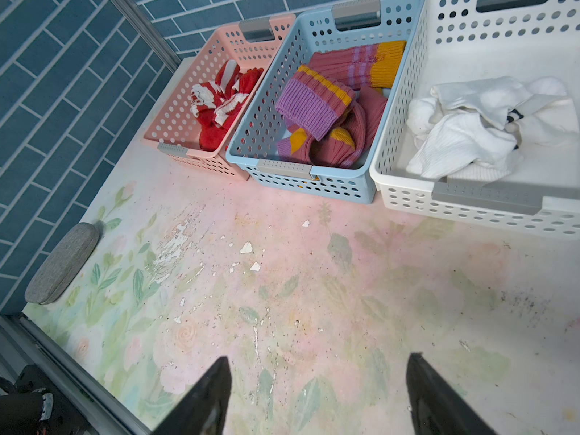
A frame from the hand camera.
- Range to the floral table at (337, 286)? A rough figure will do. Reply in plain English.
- Somewhere near 30 centimetres.
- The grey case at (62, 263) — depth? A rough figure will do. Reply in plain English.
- Around 52 centimetres.
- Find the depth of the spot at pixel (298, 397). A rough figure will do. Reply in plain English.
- Its depth is about 27 centimetres.
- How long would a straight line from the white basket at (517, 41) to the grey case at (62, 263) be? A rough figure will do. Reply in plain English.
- ~85 centimetres
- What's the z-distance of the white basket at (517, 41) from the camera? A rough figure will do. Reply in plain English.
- Around 33 centimetres.
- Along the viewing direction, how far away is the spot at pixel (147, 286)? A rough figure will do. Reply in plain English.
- It's roughly 44 centimetres from the lens.
